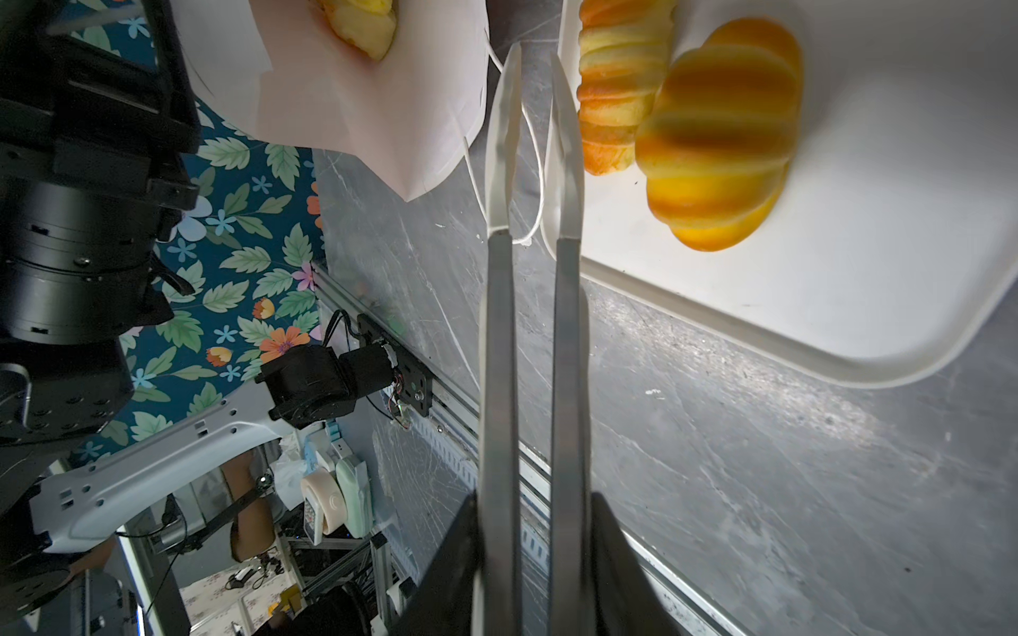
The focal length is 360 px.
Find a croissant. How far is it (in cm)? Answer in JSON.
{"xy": [719, 133], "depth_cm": 14.3}
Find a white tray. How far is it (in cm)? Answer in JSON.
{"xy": [867, 281], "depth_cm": 15.9}
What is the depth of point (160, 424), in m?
0.620
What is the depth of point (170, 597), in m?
0.727
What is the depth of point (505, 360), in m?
0.081
